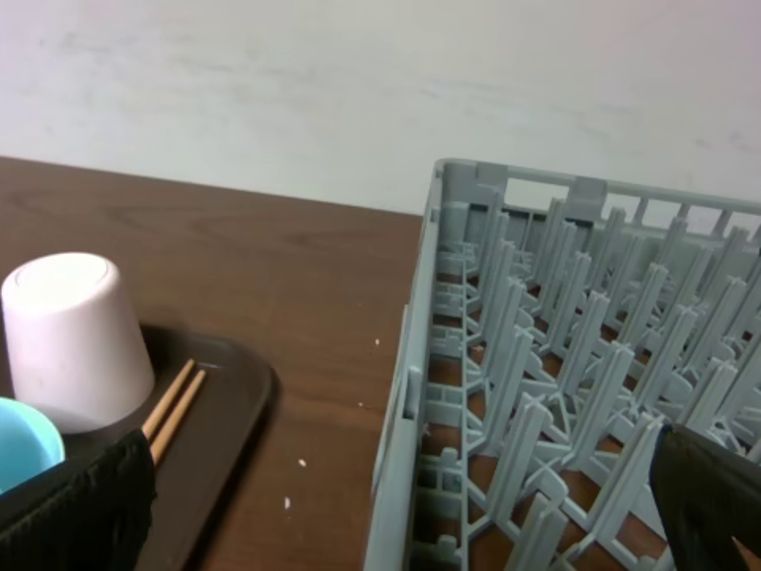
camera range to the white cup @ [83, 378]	27.8 centimeters
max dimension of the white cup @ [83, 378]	10.0 centimeters
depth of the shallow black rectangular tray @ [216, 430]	30.5 centimeters
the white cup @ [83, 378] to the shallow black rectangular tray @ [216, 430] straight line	7.8 centimeters
